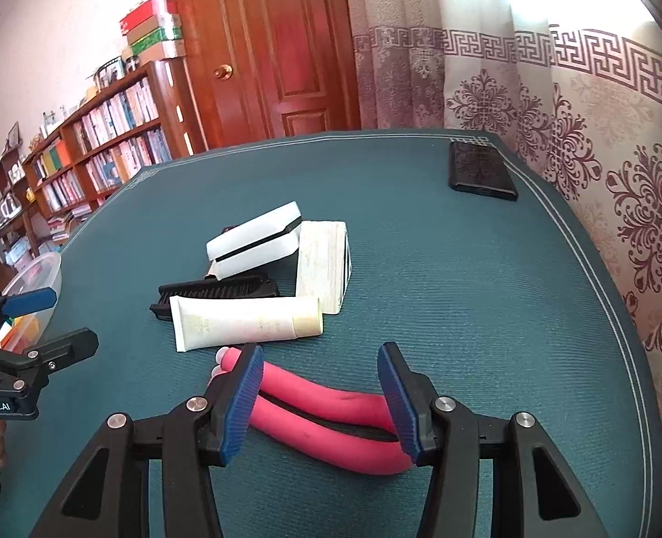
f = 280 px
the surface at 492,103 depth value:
38.6 centimetres.
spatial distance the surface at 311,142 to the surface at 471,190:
28.7 centimetres.
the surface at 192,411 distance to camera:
6.8 centimetres.
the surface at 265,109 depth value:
103.0 centimetres.
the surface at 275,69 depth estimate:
91.4 centimetres.
